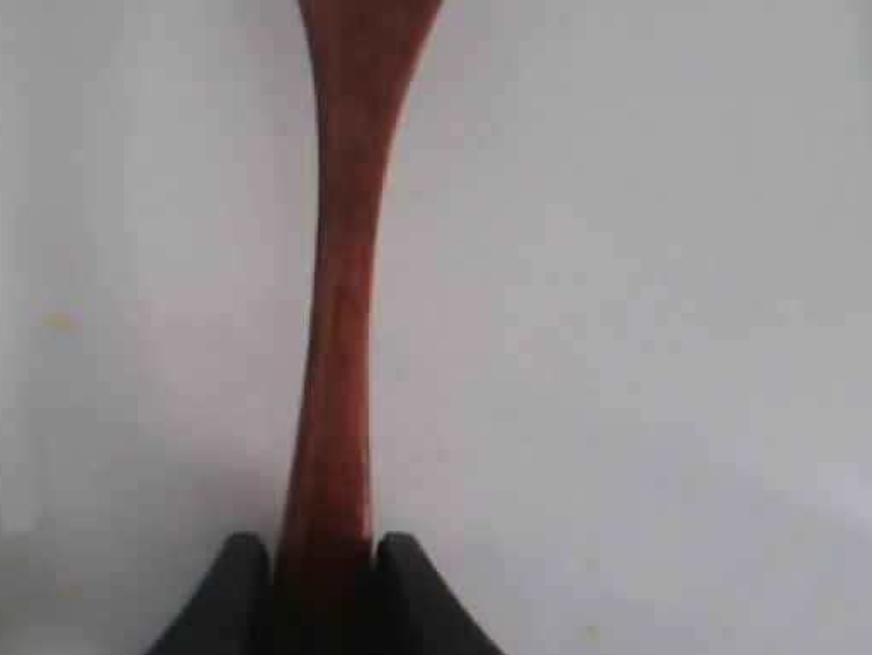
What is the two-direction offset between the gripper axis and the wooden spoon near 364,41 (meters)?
It's 0.006 meters to the right and 0.074 meters up.
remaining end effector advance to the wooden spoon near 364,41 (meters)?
0.019 meters or so.
